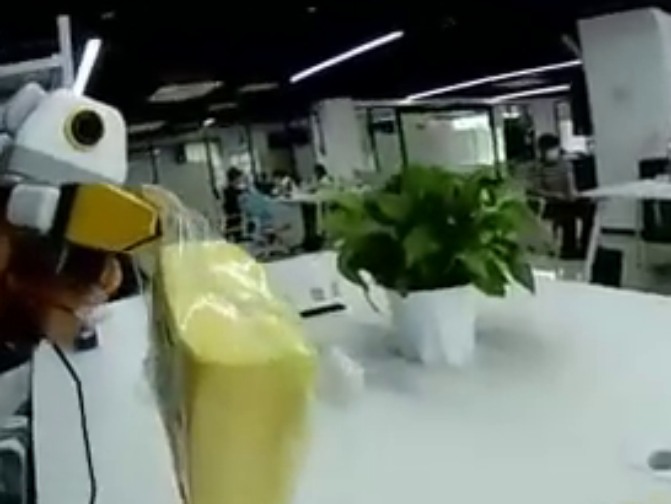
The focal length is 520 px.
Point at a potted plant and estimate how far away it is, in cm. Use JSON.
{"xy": [438, 234], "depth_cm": 74.6}
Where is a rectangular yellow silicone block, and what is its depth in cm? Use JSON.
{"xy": [237, 362], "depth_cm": 13.4}
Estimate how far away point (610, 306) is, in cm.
91.5
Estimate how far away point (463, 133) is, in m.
5.30
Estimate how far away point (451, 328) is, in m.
0.80
